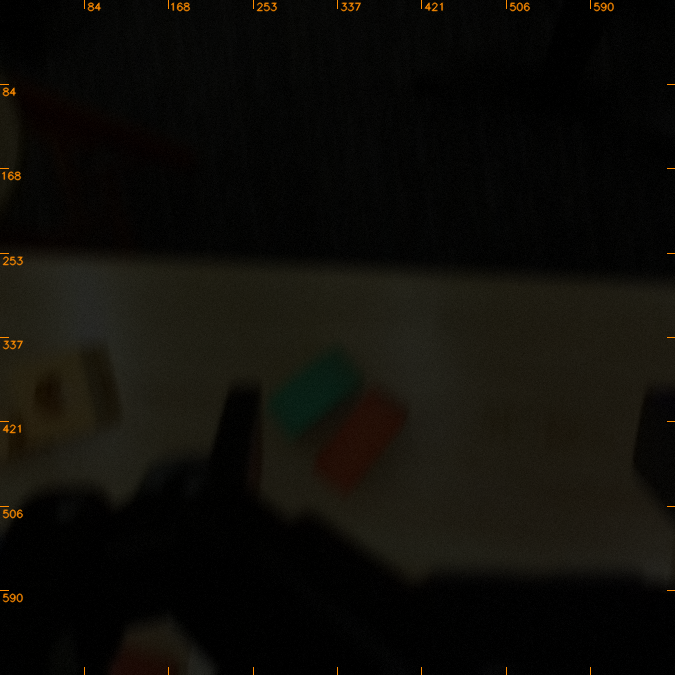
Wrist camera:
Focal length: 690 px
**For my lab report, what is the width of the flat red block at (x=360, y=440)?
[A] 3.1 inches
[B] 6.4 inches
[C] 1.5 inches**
C

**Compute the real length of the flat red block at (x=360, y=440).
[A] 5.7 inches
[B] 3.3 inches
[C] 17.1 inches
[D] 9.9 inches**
B

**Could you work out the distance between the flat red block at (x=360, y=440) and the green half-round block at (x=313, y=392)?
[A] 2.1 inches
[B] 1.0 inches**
A

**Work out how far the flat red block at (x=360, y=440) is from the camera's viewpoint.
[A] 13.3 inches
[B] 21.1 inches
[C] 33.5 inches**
B

